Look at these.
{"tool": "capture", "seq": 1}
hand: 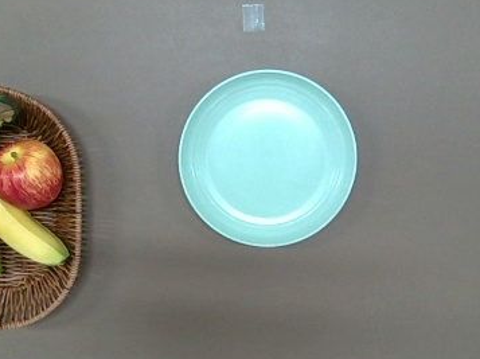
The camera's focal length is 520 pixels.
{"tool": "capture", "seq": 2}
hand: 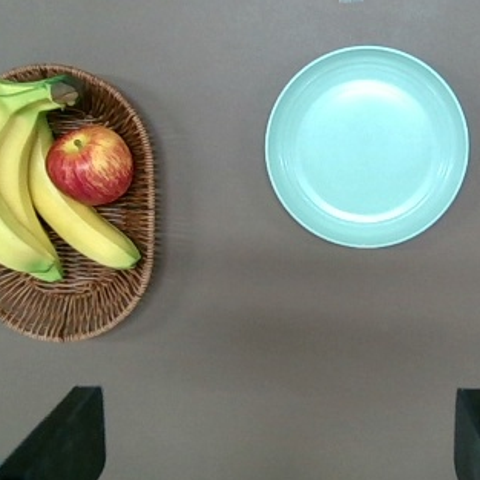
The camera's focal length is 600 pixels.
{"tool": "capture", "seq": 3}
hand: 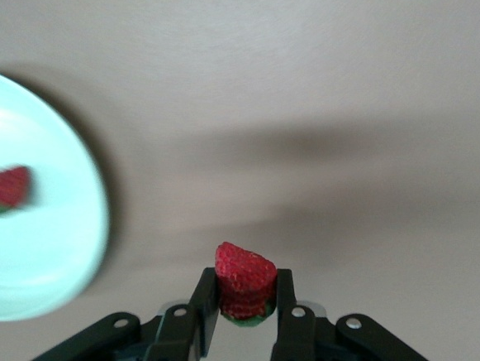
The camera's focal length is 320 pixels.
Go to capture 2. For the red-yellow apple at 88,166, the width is 8 centimetres.
